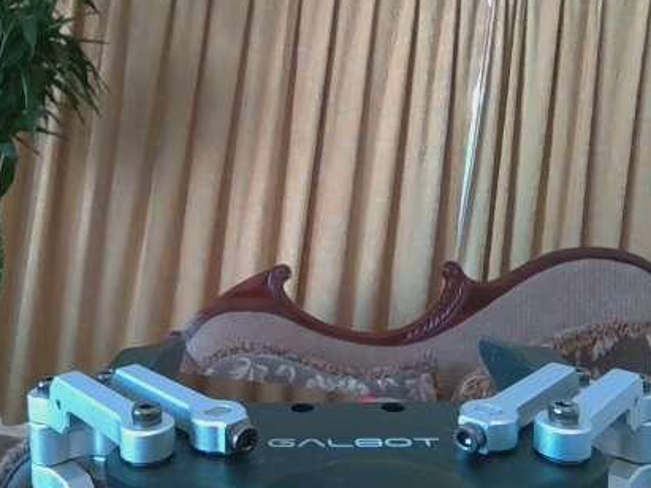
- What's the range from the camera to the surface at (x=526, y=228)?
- About 8.7 ft.
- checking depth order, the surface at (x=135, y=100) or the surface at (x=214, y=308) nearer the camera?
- The surface at (x=214, y=308).
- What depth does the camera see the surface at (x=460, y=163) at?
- About 8.5 ft.
